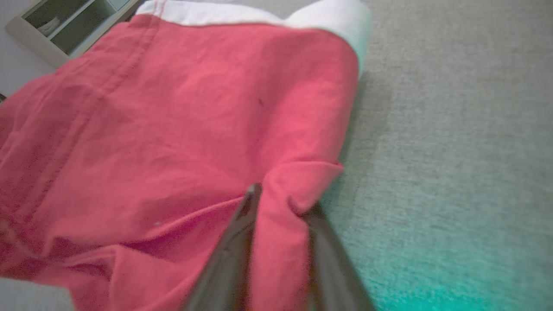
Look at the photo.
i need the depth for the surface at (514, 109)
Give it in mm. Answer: Its depth is about 76 mm.
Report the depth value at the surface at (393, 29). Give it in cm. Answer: I'd estimate 12.1 cm.
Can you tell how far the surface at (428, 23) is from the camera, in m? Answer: I'd say 0.111 m.
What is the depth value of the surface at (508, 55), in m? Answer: Around 0.087 m.
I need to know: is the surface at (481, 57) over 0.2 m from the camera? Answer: No.
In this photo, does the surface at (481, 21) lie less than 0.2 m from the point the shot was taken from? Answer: Yes.
